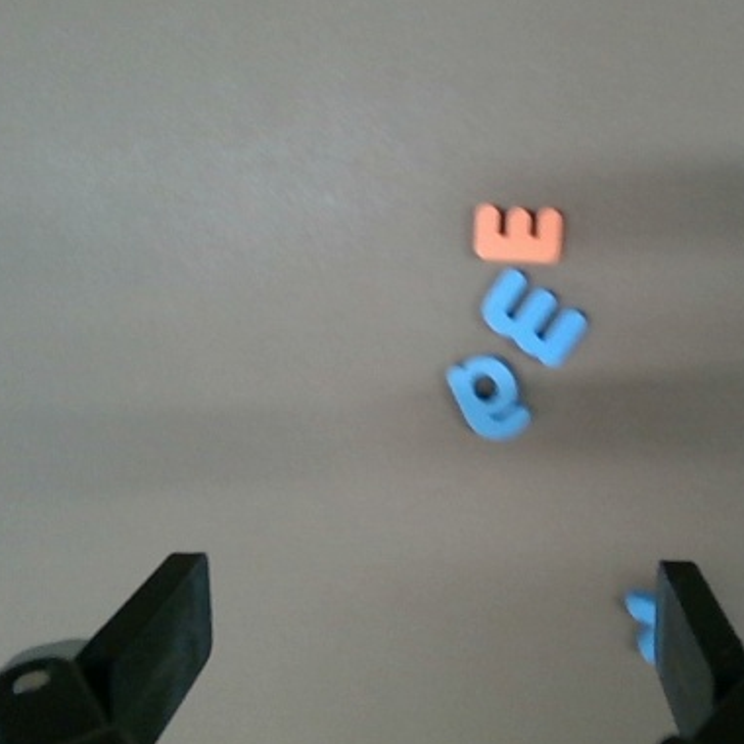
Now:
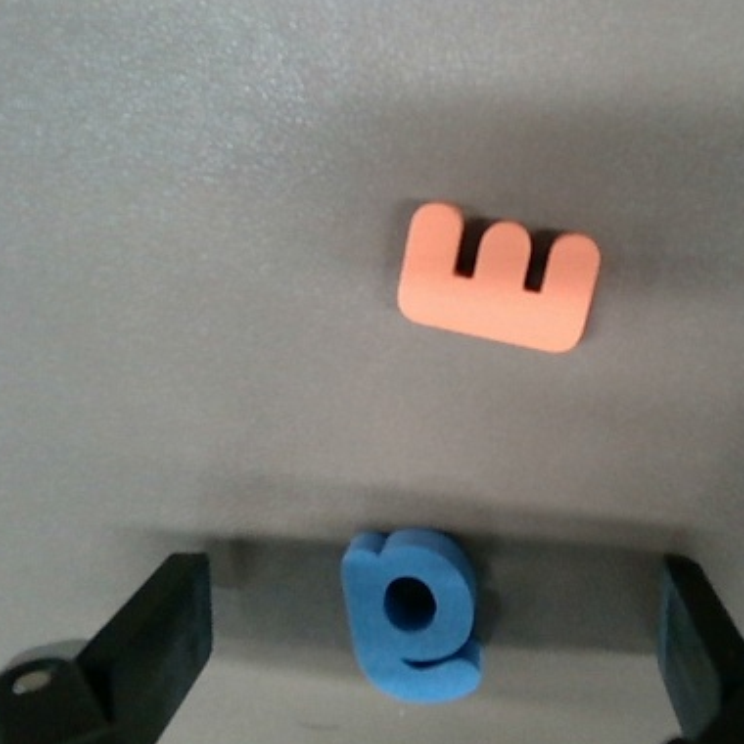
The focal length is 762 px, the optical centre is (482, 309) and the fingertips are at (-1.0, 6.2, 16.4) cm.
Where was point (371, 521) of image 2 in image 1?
[459, 356]
